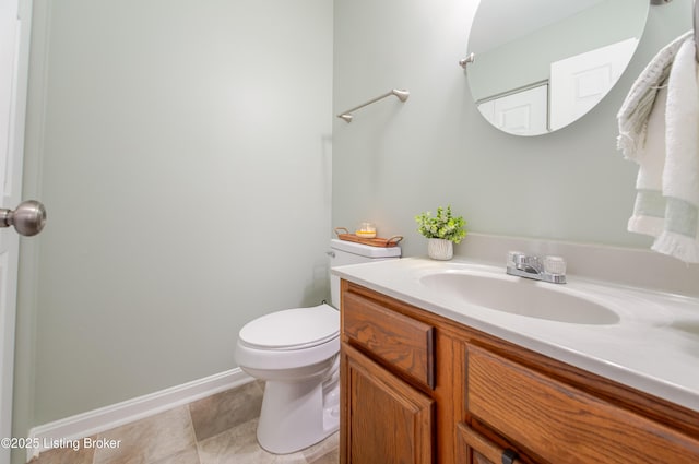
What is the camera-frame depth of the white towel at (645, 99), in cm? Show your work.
Edges: (682, 34), (626, 159)
Real span across the view ≈ 23.8 cm
Apparent span = √((682 - 626)² + (159 - 34)²) = 137 px
Focal length ≈ 260 px
Distance = focal length · real span / apparent span = 260 · 23.8 / 137 = 45.2 cm
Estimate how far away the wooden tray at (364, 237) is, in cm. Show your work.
Edges: (334, 231), (402, 239)
Real span across the view ≈ 33.3 cm
Apparent span = √((402 - 334)² + (239 - 231)²) = 68 px
Distance = focal length · real span / apparent span = 260 · 33.3 / 68 = 127.3 cm
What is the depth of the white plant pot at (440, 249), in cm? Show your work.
Edges: (427, 249), (454, 249)
Real span across the view ≈ 10.1 cm
Apparent span = 454 - 427 = 27 px
Distance = focal length · real span / apparent span = 260 · 10.1 / 27 = 97.3 cm
